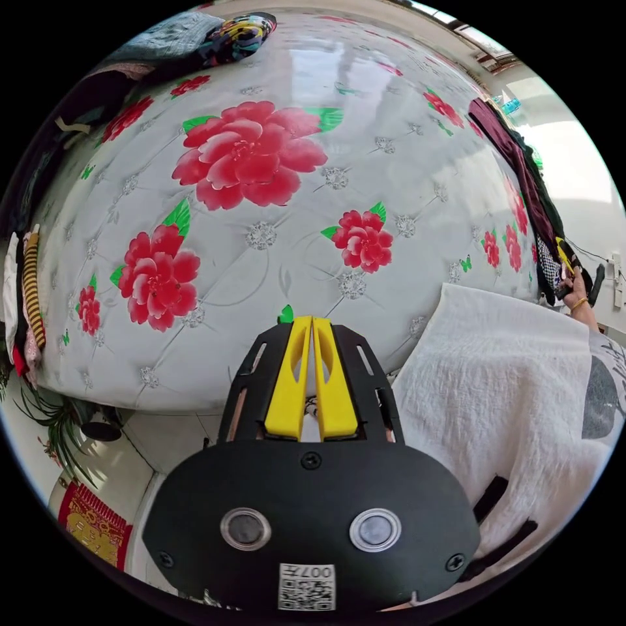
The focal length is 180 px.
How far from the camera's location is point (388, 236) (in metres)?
0.228

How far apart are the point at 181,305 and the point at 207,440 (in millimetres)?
1620

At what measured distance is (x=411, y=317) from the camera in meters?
0.252

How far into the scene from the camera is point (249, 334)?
8.36 inches

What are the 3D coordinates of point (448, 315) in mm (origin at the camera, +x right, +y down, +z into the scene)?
(229, -5, 270)

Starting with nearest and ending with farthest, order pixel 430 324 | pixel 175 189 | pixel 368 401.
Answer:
pixel 368 401, pixel 175 189, pixel 430 324

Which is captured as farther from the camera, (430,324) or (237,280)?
(430,324)

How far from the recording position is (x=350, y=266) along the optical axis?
0.223 metres

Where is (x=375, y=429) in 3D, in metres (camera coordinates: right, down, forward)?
(0.022, 0.042, 0.059)

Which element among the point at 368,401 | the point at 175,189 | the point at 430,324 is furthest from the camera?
the point at 430,324

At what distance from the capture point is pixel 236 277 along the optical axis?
202mm

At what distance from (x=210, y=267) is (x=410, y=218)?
0.939ft

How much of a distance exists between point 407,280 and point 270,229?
19.6cm

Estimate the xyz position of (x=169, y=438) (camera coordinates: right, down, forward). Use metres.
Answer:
(-1.281, 1.055, 1.077)

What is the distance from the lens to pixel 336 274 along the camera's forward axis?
221mm

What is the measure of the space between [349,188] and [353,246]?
83mm

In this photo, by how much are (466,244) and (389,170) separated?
0.202 m

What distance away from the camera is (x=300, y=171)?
0.193 metres

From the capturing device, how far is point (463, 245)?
26.2 cm

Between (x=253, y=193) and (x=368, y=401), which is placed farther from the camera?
(x=253, y=193)

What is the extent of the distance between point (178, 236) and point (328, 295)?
8.20 inches

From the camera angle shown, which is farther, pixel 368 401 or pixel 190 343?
pixel 190 343

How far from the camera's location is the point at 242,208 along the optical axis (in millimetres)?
189
